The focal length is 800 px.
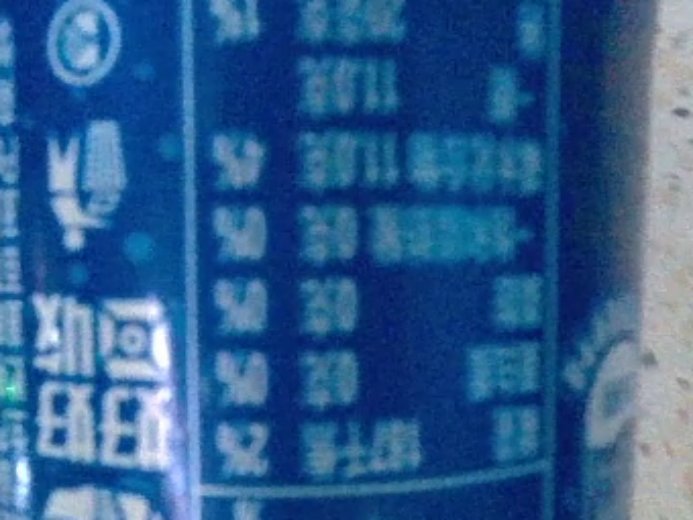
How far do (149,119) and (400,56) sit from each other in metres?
0.016

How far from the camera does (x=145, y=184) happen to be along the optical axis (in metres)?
0.048

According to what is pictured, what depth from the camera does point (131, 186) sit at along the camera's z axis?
0.157 ft

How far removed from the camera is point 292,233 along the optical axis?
48mm

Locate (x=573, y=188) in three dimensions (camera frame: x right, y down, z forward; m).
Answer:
(0.015, -0.005, 0.055)

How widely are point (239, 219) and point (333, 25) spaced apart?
0.013 metres

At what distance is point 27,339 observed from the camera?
0.050 metres

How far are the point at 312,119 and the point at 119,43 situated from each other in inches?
0.50

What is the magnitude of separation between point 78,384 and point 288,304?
0.047 ft

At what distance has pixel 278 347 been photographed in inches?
1.87

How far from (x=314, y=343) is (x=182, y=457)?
0.035 feet

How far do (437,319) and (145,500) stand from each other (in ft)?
0.069

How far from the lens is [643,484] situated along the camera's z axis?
0.132 m

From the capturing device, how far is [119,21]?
4.8 cm

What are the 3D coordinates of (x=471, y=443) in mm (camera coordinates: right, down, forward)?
(8, 12, 51)

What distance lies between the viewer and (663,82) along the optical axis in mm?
130

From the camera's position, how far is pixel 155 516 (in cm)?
4.7

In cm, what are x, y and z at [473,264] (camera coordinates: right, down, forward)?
(0.8, 0.0, 5.1)
